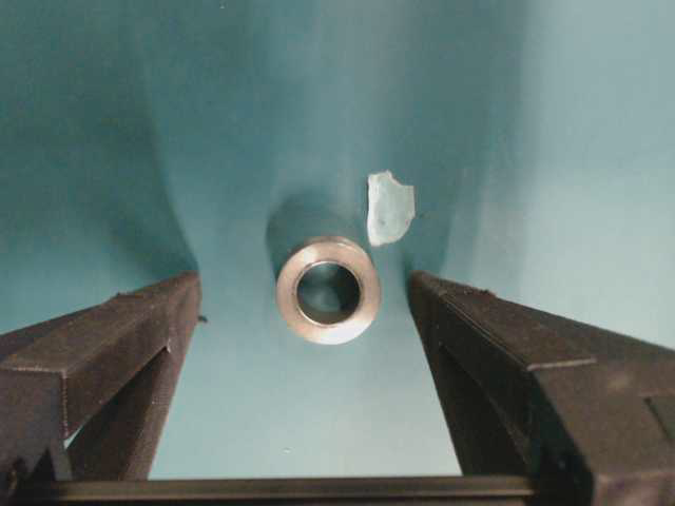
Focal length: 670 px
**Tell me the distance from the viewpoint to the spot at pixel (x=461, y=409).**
5.4 in

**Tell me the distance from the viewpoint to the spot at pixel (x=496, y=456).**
4.8 in

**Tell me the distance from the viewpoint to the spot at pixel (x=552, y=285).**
6.3 in

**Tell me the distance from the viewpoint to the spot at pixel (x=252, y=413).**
6.6 in

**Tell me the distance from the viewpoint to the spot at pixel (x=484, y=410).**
5.1 in

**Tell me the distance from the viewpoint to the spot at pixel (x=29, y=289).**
6.3 in

